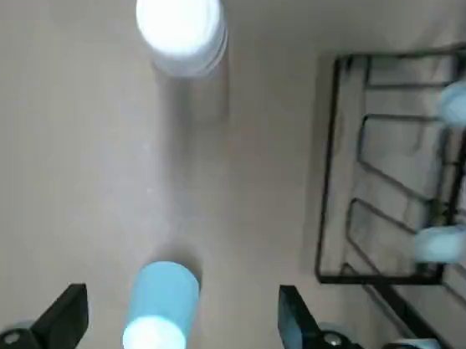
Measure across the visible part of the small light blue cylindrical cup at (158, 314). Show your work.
Real size ≈ 6.4 cm
Edges: (128, 308), (193, 322)
Size in the image = √((193 − 128)² + (322 − 308)²) = 66 px
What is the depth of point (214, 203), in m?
0.337
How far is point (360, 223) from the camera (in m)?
0.336
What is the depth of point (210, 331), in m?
0.376
